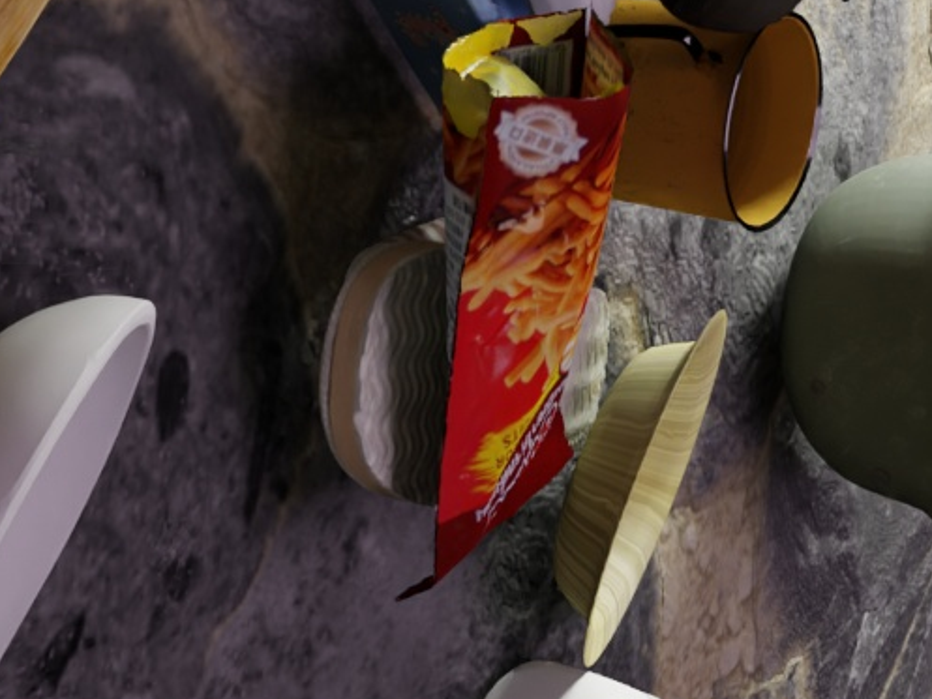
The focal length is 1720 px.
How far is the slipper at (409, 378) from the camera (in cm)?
72.9
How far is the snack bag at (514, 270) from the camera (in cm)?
64.6
